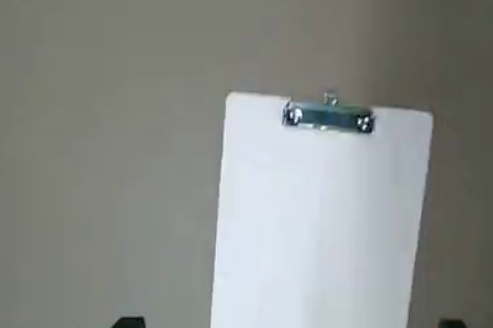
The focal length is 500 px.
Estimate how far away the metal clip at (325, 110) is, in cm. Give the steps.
Real span: about 9.3 cm
Edge pixels: (285, 106), (373, 115)
Apparent span = sqrt((373 - 285)^2 + (115 - 106)^2) = 88 px
Distance from the camera = focal length * real span / apparent span = 500 * 9.3 / 88 = 52.8 cm
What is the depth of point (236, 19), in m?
0.516
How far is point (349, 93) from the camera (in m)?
0.527
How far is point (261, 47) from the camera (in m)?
0.520
